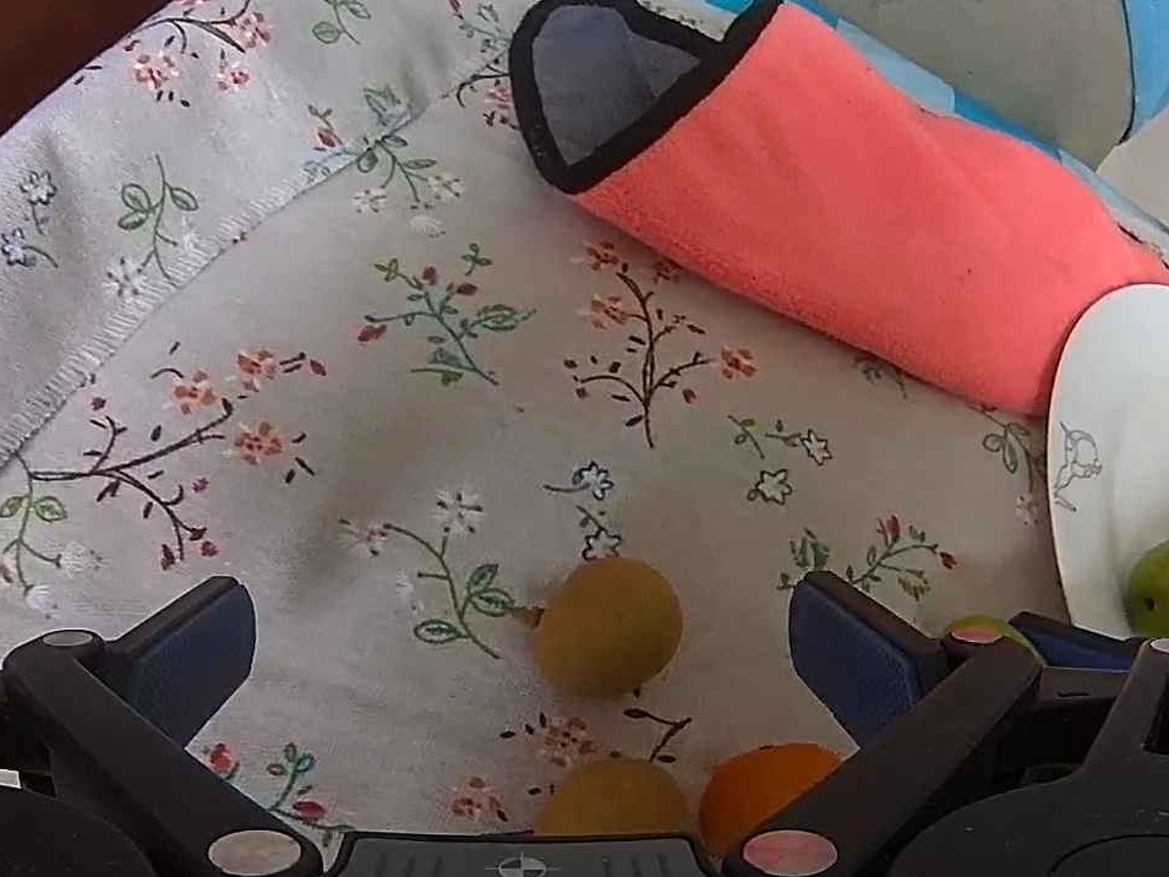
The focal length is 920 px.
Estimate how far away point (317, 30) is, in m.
0.244
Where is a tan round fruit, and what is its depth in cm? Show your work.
Pixel: (608, 628)
Endpoints: (560, 690), (658, 572)
Apparent size = √((658 − 560)² + (690 − 572)²) = 153 px
Physical size ≈ 3.0 cm
Distance = focal length × physical size ÷ apparent size = 920 × 3.0 ÷ 153 = 18.0 cm
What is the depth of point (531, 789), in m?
0.170
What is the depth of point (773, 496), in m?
0.218
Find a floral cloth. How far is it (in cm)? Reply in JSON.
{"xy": [262, 308], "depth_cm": 21.9}
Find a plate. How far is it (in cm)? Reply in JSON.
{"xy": [1159, 385], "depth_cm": 25.7}
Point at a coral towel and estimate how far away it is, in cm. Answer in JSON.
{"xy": [765, 158], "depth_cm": 24.0}
